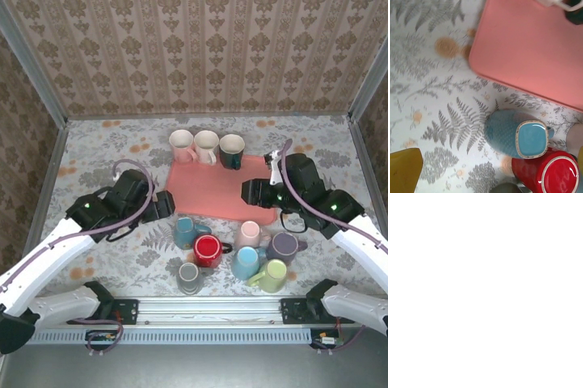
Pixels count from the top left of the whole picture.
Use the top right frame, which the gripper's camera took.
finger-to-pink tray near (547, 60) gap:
30cm
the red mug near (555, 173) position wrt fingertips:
right: 9cm, then down: 14cm, then forward: 9cm
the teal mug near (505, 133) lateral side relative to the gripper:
right
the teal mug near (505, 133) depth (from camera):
22cm
